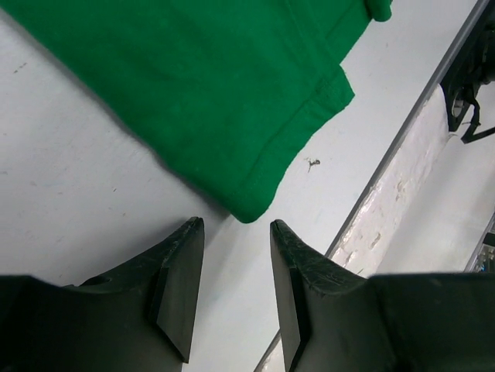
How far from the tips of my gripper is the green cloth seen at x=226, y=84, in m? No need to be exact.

0.07

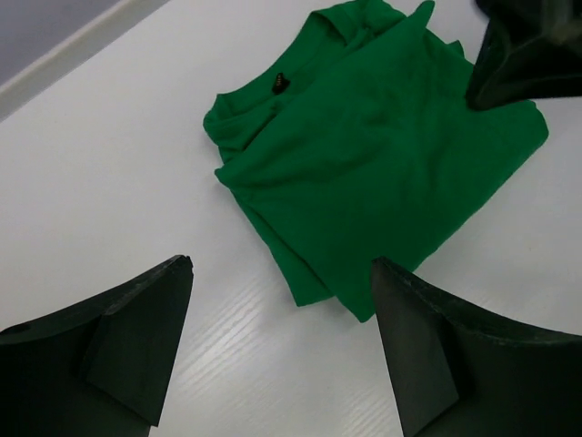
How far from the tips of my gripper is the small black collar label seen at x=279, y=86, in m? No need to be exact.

0.23

